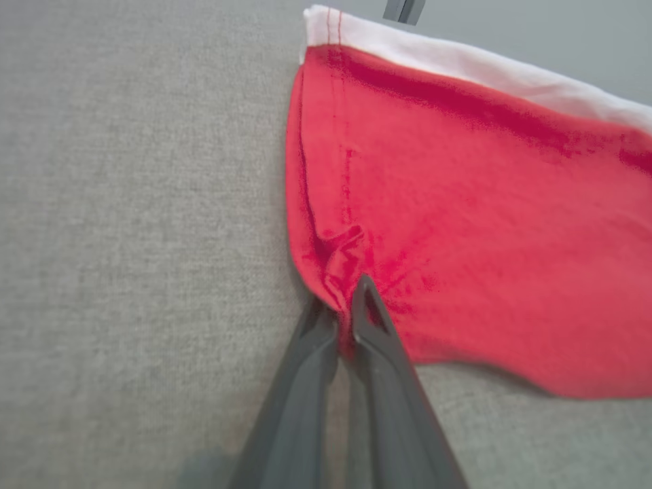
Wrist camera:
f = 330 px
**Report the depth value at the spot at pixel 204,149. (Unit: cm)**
12.3 centimeters.

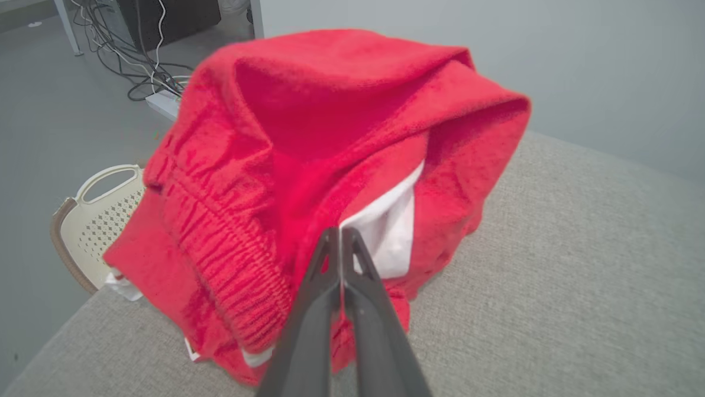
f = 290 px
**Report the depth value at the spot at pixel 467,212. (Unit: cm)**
12.0 centimeters.

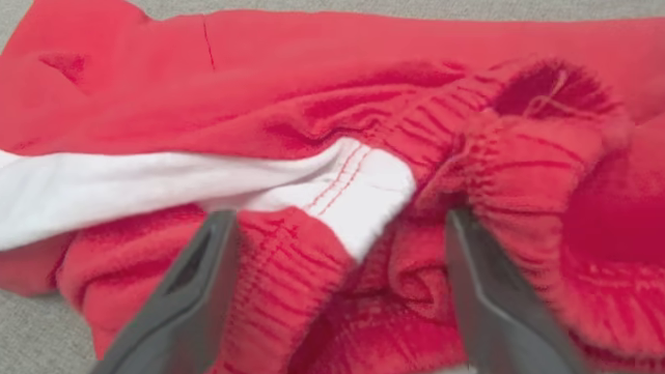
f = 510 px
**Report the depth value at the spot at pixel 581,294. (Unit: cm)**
10.0 centimeters.

